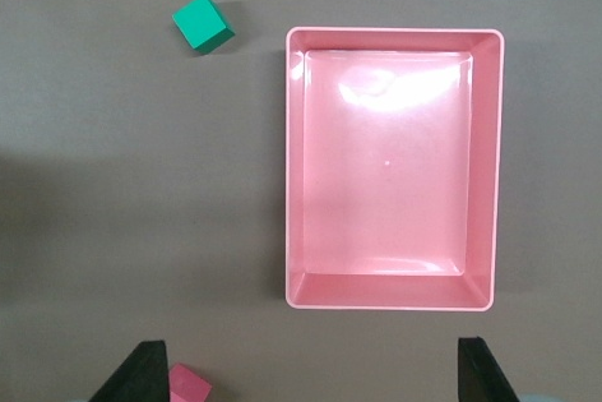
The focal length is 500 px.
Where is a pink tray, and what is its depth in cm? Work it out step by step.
Location: (396, 107)
Opposite edges: (391, 307), (395, 29)
Span in pixels = √((395 - 391)² + (307 - 29)²) = 278 px
Real span ≈ 32.5 cm
Depth = focal length · real span / span in pixels = 500 · 32.5 / 278 = 58.5 cm
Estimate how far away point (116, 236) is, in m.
0.67
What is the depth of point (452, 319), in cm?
67.2
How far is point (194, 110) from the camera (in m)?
0.65
